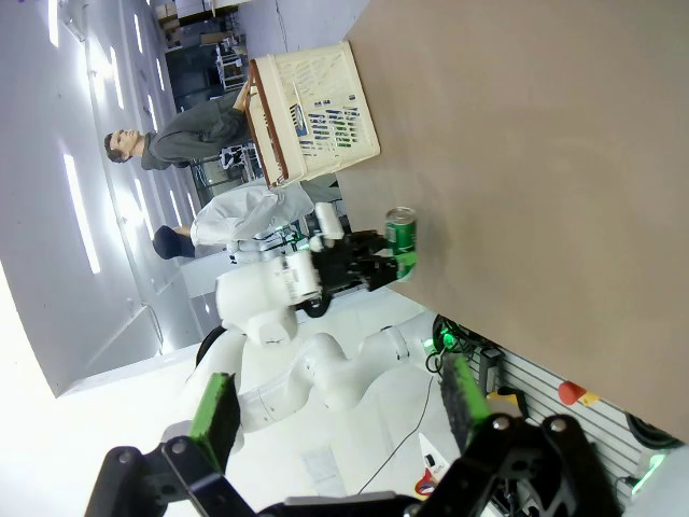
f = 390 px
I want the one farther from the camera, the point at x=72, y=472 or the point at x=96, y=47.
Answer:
point at x=96, y=47
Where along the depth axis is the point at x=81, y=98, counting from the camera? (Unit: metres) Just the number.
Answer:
3.16
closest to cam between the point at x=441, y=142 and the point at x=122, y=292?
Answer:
point at x=441, y=142
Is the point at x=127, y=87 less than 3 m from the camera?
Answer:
No.
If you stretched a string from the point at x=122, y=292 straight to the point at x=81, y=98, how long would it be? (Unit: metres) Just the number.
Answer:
2.15
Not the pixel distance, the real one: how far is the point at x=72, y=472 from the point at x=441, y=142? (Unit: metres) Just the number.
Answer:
1.80
